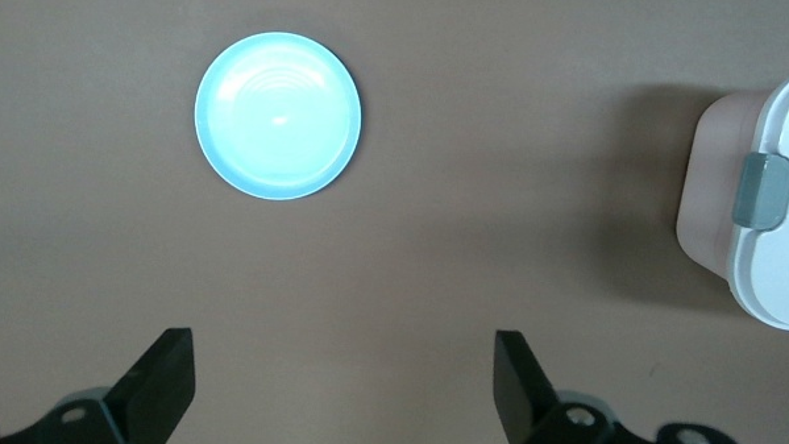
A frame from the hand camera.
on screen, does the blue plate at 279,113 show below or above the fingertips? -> Above
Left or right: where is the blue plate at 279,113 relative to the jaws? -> Left
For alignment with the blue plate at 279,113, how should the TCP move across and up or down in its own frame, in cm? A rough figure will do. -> Left: 10 centimetres, then up: 8 centimetres
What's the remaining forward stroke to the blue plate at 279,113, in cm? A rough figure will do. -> ~42 centimetres
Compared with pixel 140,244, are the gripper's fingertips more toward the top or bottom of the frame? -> Bottom
